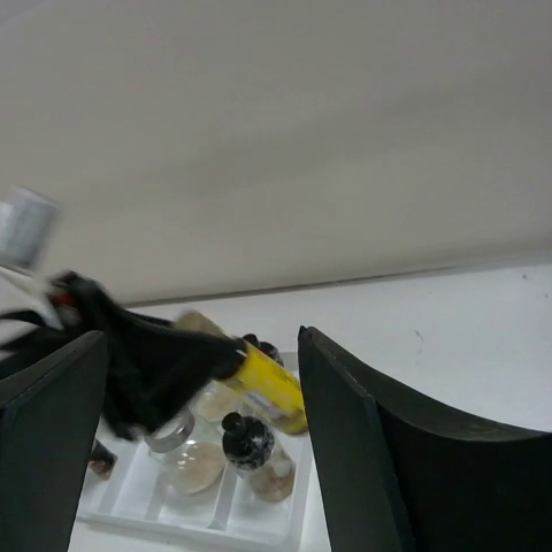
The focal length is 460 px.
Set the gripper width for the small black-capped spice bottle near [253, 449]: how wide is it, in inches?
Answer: Close to 2.3 in.
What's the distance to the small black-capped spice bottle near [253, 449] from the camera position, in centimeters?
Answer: About 50.3 cm.
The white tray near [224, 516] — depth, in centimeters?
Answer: Estimated at 57.3 cm.
